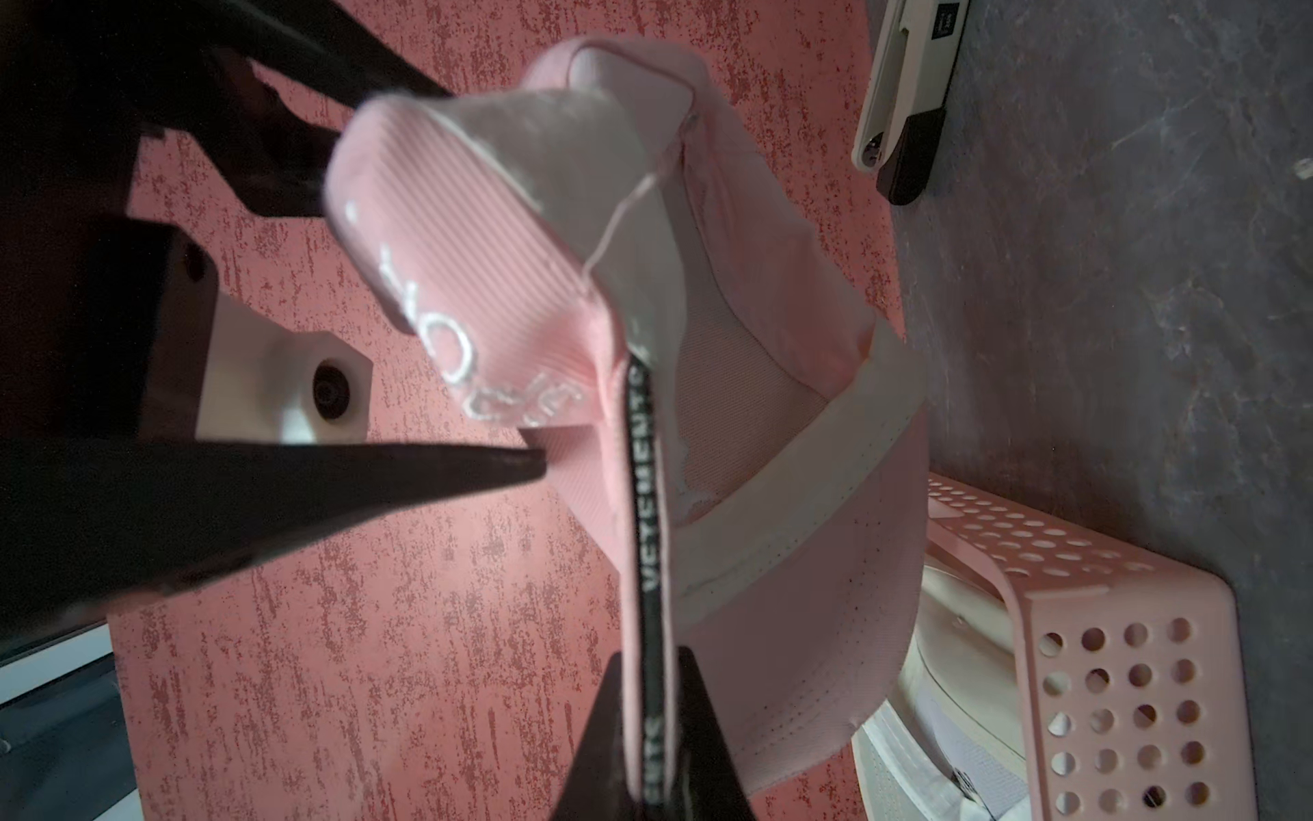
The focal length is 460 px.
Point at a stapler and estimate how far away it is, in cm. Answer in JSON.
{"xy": [900, 126], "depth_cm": 32.1}
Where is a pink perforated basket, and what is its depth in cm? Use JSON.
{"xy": [1123, 622], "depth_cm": 17.2}
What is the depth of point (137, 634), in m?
0.547
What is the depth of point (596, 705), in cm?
7.7
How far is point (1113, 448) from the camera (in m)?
0.216
